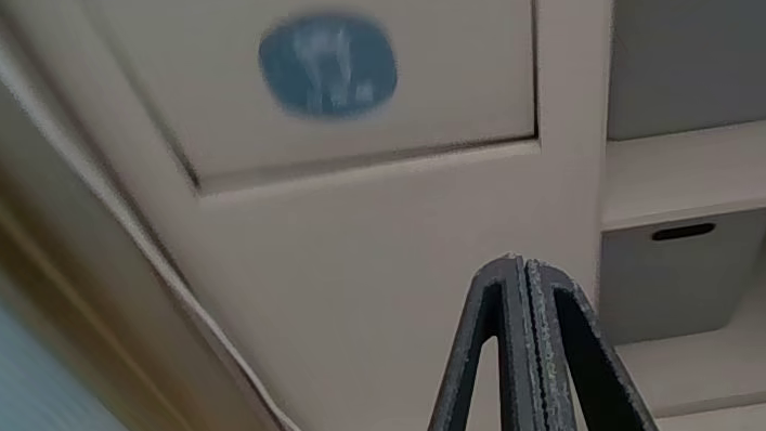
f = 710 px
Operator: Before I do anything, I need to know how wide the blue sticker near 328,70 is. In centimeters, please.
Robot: I'd estimate 9.7 centimeters.
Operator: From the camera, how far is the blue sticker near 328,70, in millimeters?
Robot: 528 millimeters from the camera.
